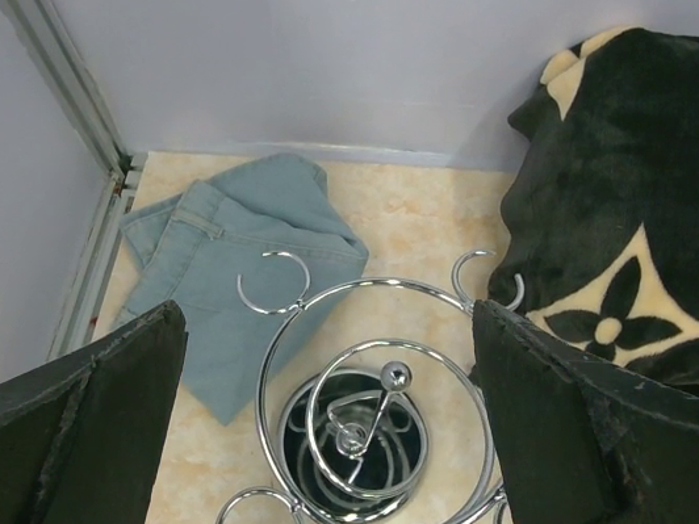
How far is the grey-blue cloth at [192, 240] beyond where the jaws currently end, along the gripper axis (cm)?
Answer: 28.5 cm.
To grab the grey-blue cloth, do I steer left or right?
Answer: Left.
